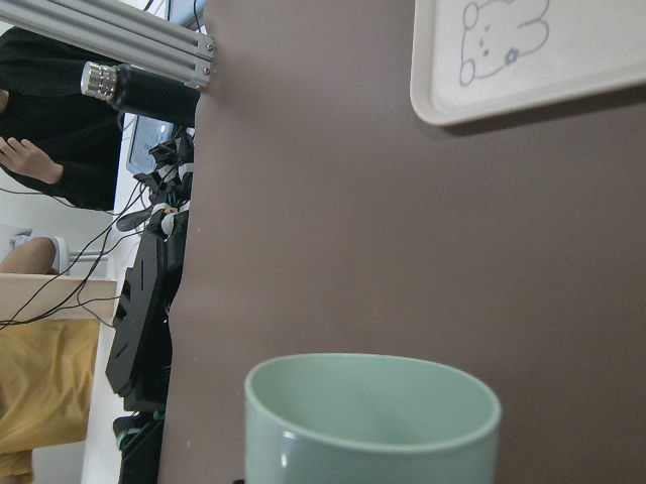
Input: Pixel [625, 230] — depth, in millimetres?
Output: 254
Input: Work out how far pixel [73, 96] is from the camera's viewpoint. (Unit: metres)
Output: 1.444
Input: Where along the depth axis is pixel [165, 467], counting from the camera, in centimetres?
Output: 65.0
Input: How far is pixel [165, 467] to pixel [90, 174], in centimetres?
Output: 100.5
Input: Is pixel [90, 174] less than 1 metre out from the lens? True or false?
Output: false
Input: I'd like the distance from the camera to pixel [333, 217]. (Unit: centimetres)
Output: 43.4
